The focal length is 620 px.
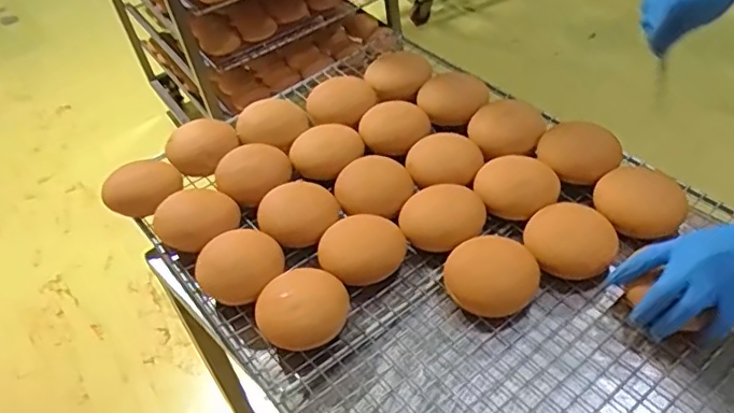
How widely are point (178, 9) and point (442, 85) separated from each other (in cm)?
100.7

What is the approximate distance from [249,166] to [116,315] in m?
1.226

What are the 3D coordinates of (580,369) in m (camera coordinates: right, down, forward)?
(0.210, 0.161, 0.609)

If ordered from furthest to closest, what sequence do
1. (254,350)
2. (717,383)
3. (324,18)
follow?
(324,18) > (254,350) > (717,383)

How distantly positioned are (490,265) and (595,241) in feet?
0.386

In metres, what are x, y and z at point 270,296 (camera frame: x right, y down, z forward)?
(-0.101, 0.094, 0.645)

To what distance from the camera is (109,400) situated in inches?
64.52

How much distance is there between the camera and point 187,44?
1.742 m

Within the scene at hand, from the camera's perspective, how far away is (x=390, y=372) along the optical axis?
2.049 ft

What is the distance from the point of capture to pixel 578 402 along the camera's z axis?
0.584 m

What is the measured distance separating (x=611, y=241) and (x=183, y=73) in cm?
176.3

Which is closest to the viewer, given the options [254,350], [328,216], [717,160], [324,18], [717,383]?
[717,383]

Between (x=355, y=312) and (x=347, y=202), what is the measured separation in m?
0.156

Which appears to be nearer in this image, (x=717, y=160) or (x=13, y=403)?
(x=13, y=403)

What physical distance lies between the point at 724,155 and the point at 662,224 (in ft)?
5.568

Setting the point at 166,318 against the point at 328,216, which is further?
the point at 166,318

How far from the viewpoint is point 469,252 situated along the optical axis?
67.3 cm

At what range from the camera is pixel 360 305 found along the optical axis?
26.67 inches

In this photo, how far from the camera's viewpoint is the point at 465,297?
2.147 feet

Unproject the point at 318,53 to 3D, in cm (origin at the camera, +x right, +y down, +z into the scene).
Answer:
(-13.7, -43.0, 173.3)

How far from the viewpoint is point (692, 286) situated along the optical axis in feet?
1.867

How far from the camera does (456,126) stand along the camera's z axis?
875mm

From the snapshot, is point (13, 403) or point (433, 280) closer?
point (433, 280)
